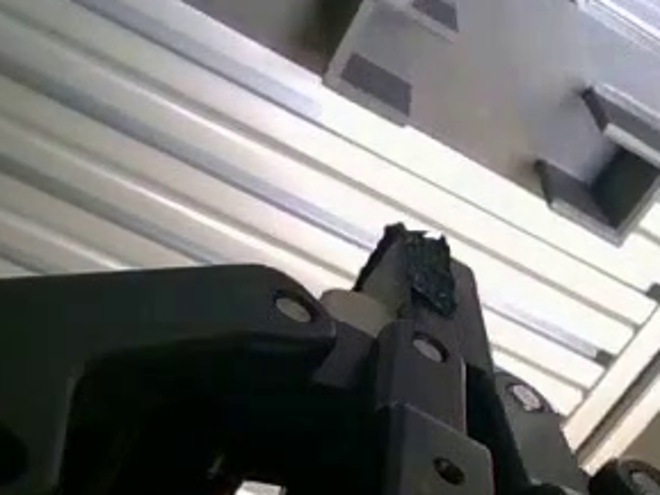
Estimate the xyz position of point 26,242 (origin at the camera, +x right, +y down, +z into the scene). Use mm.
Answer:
(-130, -1, 398)

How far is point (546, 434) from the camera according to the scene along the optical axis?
0.114 metres

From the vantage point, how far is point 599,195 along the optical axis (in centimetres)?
34.8

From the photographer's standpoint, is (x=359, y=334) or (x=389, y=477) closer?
(x=389, y=477)

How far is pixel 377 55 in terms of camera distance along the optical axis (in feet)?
1.123

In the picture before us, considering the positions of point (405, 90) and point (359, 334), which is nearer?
point (359, 334)

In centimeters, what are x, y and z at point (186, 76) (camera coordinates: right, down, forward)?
(-5.5, -6.5, 36.0)

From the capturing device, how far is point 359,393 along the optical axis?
0.108 m

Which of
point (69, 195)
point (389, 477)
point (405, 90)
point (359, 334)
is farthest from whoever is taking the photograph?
point (69, 195)

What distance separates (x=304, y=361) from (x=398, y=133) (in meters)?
0.266

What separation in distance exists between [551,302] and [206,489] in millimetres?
311

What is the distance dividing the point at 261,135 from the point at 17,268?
0.417 ft

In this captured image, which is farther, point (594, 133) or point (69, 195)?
point (69, 195)

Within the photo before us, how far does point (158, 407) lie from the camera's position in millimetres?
95

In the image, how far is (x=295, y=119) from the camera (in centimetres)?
36.4

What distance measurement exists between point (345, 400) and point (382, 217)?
27.6 centimetres

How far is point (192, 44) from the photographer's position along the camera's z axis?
354 millimetres

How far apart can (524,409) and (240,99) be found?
26.4cm

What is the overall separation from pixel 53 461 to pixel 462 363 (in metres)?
0.062

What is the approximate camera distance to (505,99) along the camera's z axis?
0.345 meters

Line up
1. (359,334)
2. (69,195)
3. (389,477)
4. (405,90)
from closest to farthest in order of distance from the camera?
1. (389,477)
2. (359,334)
3. (405,90)
4. (69,195)

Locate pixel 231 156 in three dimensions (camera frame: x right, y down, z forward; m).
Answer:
(-0.039, -0.036, 0.373)

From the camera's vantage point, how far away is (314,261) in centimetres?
39.2
